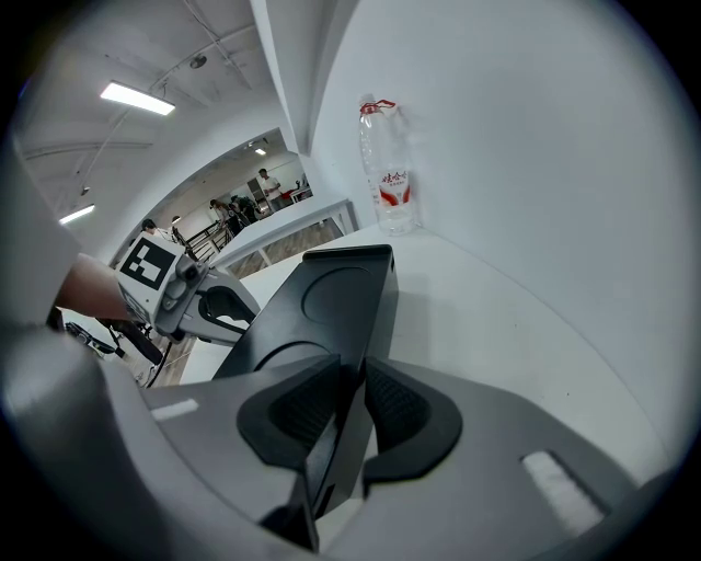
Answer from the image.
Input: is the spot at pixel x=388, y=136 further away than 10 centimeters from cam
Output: Yes.
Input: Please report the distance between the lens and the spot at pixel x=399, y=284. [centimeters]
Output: 25.7 centimeters.
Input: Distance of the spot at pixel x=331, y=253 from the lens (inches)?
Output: 8.7 inches.
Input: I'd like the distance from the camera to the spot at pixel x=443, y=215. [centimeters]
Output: 28.7 centimeters.
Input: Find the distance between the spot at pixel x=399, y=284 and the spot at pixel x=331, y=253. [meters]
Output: 0.117 meters.
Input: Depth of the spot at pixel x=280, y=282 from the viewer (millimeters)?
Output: 376 millimeters.
